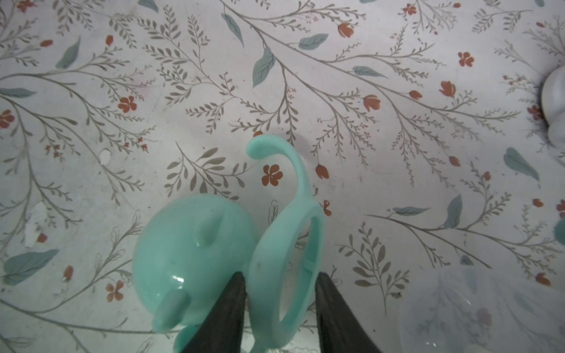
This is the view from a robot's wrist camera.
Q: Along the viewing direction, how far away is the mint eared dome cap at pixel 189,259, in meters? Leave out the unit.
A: 0.090
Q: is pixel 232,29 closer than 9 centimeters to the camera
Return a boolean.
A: False
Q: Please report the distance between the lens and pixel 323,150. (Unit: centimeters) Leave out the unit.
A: 15.9
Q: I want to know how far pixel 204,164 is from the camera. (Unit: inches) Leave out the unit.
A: 5.9
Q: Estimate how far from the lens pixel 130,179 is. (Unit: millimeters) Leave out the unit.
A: 146
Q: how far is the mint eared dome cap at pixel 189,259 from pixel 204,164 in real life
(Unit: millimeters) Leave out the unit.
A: 76
